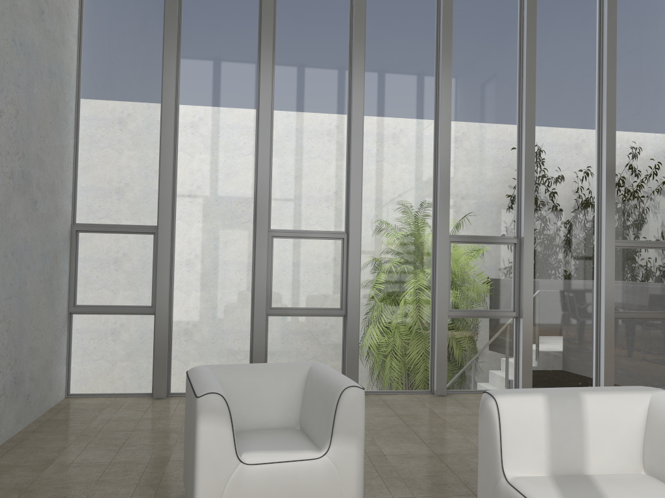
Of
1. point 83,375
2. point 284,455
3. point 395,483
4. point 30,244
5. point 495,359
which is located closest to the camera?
point 284,455

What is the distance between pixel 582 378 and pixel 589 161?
2322 millimetres

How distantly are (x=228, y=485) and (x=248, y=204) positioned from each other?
11.3 feet

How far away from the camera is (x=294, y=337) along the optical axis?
5.70m

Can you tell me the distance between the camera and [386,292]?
5.84 metres

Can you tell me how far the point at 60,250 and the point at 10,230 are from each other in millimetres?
1080

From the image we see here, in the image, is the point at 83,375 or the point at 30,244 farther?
the point at 83,375

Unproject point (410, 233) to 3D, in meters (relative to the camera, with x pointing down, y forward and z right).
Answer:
(-0.16, 5.89, 0.80)

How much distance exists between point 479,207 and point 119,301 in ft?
12.2

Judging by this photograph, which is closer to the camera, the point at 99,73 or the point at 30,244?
the point at 30,244

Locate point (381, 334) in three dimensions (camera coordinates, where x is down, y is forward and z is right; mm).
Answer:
(864, 5825, 496)

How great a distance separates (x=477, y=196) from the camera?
6.01 meters

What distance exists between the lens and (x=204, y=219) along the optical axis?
5.60m

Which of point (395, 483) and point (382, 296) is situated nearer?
point (395, 483)

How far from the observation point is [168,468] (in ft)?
11.7

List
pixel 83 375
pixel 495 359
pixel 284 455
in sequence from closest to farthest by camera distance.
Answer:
pixel 284 455, pixel 83 375, pixel 495 359

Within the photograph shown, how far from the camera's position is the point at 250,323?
5635mm

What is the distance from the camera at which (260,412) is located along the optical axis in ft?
10.4

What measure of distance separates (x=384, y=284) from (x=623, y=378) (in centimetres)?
282

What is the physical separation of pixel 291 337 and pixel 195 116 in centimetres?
236

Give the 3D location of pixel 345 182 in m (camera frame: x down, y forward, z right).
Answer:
(-0.67, 5.81, 0.13)

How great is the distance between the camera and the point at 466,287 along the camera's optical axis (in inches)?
235

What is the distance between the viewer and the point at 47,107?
4.67 m
